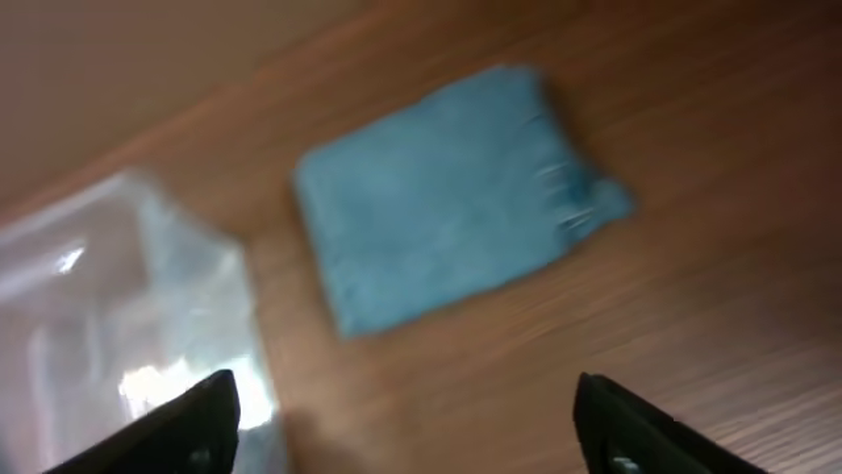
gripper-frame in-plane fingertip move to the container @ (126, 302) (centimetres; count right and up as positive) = [-29.0, -16.4]
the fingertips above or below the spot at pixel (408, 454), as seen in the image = above
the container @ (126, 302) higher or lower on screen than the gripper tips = higher
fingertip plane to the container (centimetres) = 28.1
